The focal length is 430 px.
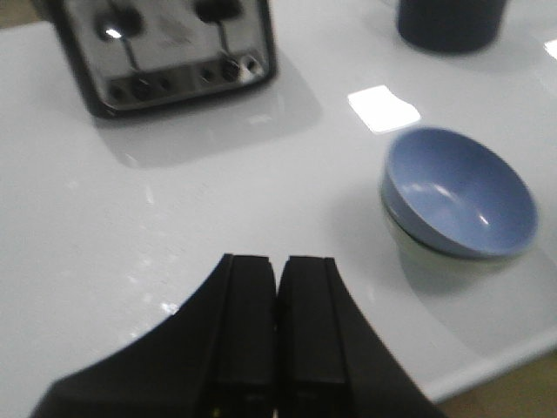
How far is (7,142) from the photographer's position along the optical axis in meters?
0.559

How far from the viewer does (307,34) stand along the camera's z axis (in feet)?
2.406

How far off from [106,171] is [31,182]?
0.085 m

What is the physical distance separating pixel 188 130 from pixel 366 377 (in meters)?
0.517

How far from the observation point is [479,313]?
36.4cm

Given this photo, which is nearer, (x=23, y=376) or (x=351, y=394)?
(x=351, y=394)

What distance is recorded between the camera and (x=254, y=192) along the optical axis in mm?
476

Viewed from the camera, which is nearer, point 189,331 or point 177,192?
point 189,331

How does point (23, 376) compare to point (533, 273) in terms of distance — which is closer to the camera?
point (23, 376)

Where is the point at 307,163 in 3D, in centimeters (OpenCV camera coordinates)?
(3.4, -3.1, 50.5)

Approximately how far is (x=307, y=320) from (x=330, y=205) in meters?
0.374

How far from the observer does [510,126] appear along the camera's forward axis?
539 mm

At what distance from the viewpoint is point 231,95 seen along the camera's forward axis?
59.3 cm

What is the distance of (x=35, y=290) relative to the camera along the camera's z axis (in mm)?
397

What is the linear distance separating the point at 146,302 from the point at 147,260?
0.152 ft

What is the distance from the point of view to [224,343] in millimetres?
80

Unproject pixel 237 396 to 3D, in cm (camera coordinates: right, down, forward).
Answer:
(-0.7, 3.5, 7.2)

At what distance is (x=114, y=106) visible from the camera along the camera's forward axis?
0.544 metres

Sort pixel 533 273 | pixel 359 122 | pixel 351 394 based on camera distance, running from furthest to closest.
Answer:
1. pixel 359 122
2. pixel 533 273
3. pixel 351 394

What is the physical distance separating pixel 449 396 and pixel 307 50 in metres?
0.540

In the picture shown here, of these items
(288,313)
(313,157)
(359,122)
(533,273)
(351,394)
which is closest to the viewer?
(351,394)

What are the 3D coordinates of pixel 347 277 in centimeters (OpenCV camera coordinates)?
(6.3, 8.1, 39.3)

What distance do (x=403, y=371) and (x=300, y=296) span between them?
0.028 meters
